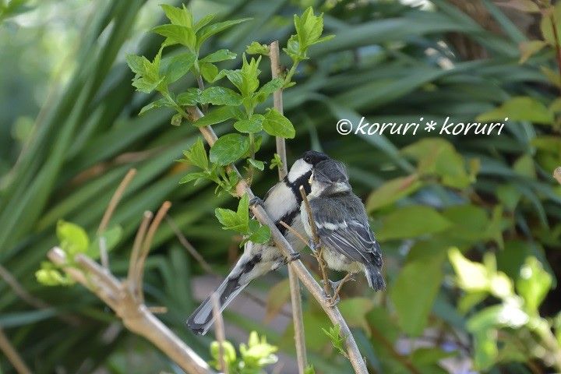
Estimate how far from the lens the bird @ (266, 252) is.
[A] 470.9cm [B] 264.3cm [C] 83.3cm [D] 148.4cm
[C] 83.3cm
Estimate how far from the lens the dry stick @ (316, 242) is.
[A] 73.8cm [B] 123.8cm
[A] 73.8cm
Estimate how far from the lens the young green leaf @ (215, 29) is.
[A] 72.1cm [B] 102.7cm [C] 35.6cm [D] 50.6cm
[A] 72.1cm
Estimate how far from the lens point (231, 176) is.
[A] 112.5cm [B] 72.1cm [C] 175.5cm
[B] 72.1cm
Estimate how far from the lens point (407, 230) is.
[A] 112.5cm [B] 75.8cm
[A] 112.5cm
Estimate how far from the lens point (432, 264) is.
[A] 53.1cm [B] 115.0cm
[B] 115.0cm
